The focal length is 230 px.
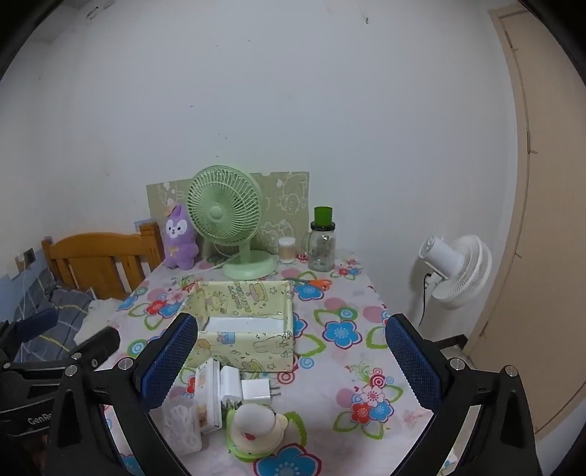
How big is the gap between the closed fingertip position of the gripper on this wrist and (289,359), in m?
0.238

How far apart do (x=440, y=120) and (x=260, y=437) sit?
103.2cm

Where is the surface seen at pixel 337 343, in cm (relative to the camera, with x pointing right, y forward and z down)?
(8.8, 40.2, 17.8)

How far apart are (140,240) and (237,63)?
72.4cm

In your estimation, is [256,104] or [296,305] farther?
[256,104]

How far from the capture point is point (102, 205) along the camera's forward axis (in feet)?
2.272

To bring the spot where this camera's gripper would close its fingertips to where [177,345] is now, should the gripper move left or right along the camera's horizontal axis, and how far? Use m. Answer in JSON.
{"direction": "left", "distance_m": 0.051}

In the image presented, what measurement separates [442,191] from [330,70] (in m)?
0.611

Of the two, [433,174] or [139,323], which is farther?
[433,174]

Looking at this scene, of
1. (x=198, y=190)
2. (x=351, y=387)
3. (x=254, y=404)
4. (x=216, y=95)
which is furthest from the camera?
(x=216, y=95)

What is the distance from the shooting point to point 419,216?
0.762m

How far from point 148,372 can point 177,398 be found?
0.303 m

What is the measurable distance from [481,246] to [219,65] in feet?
3.447

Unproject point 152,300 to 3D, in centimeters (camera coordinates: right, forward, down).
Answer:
(-38.2, 52.9, 13.6)

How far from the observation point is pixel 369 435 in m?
0.221

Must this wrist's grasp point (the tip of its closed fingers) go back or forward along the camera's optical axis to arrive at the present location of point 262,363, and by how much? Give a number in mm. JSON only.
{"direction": "forward", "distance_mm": 197}

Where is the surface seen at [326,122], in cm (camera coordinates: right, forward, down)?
(11.2, 63.2, -40.9)

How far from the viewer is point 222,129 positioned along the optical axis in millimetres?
629

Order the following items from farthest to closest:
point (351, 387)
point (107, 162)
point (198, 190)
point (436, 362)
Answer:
point (107, 162), point (198, 190), point (351, 387), point (436, 362)

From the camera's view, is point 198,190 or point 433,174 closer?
point 198,190

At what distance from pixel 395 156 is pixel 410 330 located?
2.475 ft

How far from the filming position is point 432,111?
59.6 cm

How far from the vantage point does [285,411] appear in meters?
0.274

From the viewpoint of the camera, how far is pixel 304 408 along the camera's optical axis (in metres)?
0.277

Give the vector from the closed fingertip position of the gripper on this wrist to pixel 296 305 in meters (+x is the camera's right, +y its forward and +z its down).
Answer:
(0.010, 0.390, 0.092)

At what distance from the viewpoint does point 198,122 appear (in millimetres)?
612

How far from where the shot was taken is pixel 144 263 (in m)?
0.798
